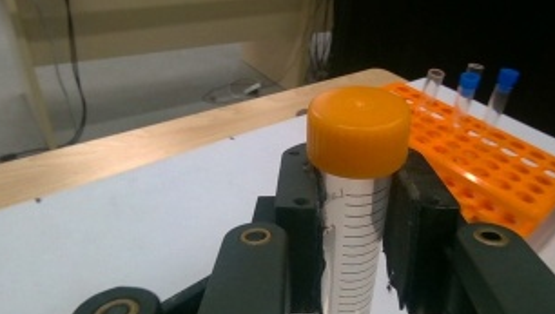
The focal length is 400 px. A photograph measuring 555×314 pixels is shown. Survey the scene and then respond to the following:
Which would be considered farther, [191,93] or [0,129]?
[191,93]

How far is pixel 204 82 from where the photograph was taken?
213.3 centimetres

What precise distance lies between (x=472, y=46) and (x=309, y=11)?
0.903m

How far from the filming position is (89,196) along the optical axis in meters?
0.368

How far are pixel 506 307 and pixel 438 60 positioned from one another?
4.517 feet

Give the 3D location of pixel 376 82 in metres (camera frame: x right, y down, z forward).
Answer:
(0.174, -0.130, 0.684)

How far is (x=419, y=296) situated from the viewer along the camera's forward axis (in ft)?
0.252

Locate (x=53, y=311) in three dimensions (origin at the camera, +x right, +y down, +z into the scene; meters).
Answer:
(-0.150, 0.104, 0.272)

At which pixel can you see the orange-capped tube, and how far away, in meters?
(358,215), 0.091 meters

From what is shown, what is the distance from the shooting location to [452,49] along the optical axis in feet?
4.043

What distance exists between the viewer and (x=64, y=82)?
1491mm

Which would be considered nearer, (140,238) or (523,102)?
(140,238)

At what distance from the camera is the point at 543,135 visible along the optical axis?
53.4 centimetres

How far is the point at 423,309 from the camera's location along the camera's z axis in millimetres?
77

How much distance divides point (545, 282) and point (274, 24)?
1.911 m

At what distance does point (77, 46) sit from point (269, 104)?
1.133 m

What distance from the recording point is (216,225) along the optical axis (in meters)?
0.350

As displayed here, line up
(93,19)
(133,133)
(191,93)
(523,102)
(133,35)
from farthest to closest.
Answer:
1. (191,93)
2. (133,35)
3. (93,19)
4. (523,102)
5. (133,133)
